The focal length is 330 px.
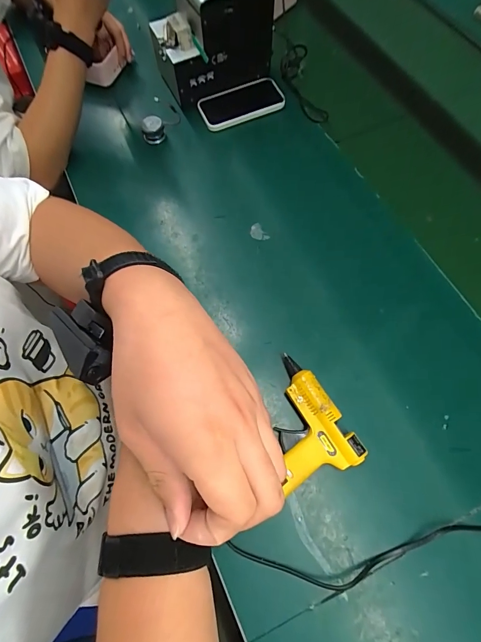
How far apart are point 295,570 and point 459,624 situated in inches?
6.65

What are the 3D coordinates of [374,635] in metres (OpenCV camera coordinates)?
(0.134, 0.319, 0.327)

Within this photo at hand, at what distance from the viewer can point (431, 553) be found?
35.1 cm

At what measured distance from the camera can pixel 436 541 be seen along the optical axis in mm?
354

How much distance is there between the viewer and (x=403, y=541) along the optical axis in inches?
14.09

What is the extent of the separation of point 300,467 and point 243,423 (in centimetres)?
22.4

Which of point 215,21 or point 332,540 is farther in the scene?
point 215,21

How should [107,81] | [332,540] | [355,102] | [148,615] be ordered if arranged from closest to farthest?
[148,615]
[332,540]
[107,81]
[355,102]

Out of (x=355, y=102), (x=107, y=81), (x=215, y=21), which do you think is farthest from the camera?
(x=355, y=102)

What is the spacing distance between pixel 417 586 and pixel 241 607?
0.185 metres

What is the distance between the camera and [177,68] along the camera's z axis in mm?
563

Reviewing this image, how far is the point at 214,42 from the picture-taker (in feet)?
1.758

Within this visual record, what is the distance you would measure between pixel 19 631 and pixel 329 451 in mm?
304

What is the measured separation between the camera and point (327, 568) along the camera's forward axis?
0.347 meters

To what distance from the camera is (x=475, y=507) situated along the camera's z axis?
0.370 meters

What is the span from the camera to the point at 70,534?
27.5cm

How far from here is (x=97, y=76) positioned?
63.9 centimetres

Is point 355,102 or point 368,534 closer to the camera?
point 368,534

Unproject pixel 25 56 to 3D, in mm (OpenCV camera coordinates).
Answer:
(-463, -563, 703)

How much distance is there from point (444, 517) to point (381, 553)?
0.083 m

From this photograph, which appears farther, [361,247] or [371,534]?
[361,247]

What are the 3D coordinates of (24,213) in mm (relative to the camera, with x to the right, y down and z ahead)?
(-208, -101, 309)

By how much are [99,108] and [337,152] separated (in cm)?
46.2
